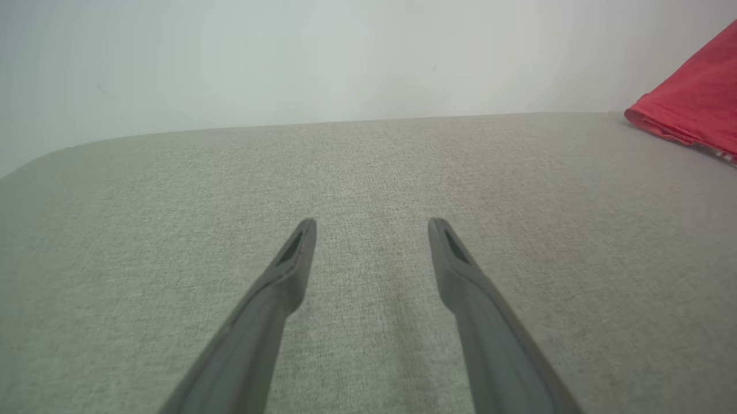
Which is more close to camera, the spot at pixel (273, 214) or the spot at pixel (275, 128)? -> the spot at pixel (273, 214)
I'd like the distance from the camera to the spot at pixel (489, 351). (Unit: meters) -> ~0.063m
Is the camera more than 0.066m away from the spot at pixel (329, 283)? True or false? -> true
Camera-to-spot at pixel (462, 149) range? (Unit: meters) -> ~0.278m
What distance is the spot at pixel (554, 244) from the camera at? (Unit: meters) -> ~0.180m
Please report the distance between the lens and the spot at pixel (77, 66). (Unit: meters) -> ~0.404m
